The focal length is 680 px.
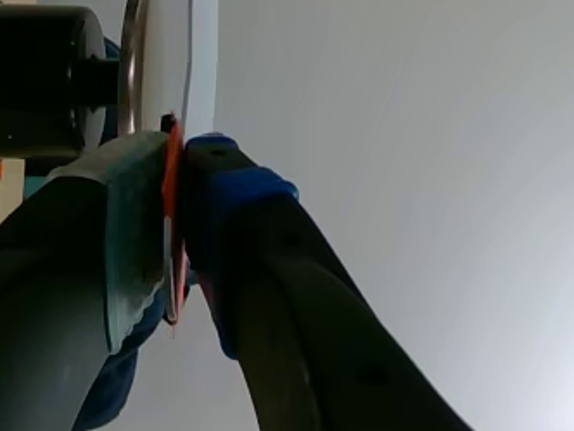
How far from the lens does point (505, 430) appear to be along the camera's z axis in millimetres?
1654

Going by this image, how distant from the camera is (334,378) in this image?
68 mm

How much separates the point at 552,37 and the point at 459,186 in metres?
0.295

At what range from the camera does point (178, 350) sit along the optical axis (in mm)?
1457

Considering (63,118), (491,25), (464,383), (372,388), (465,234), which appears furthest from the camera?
(464,383)

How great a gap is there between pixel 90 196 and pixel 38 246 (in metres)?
0.013

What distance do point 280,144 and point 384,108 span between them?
7.17 inches

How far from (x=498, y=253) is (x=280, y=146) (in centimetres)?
47.7

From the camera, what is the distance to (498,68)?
108.7cm

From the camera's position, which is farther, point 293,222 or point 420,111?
point 420,111

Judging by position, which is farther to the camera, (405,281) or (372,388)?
(405,281)

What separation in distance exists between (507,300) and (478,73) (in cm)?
50.9

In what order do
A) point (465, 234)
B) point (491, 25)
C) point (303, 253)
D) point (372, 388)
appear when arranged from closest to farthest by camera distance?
point (372, 388), point (303, 253), point (491, 25), point (465, 234)

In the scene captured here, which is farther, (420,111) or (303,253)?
(420,111)

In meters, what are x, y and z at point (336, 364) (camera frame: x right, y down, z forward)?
(0.005, 0.015, 0.069)

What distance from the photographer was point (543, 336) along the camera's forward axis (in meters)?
1.455

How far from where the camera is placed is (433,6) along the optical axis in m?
1.022

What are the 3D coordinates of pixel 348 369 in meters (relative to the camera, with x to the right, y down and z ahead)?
(0.006, 0.015, 0.069)

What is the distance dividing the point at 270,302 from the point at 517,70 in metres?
1.100

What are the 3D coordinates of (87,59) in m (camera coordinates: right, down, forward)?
(-0.045, -0.035, 0.147)

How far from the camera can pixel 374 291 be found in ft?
4.465

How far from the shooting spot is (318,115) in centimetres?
111.6

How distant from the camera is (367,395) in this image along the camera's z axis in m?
0.066
